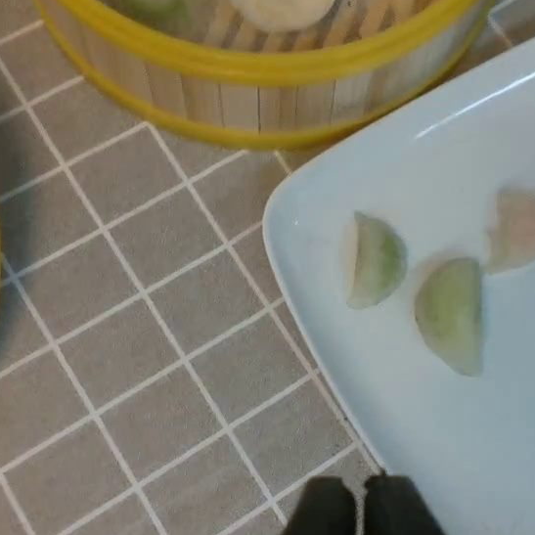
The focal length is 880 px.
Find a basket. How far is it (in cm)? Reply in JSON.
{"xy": [262, 99], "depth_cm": 41.1}
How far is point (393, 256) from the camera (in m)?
0.431
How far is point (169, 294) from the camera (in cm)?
42.8
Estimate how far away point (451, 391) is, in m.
0.420
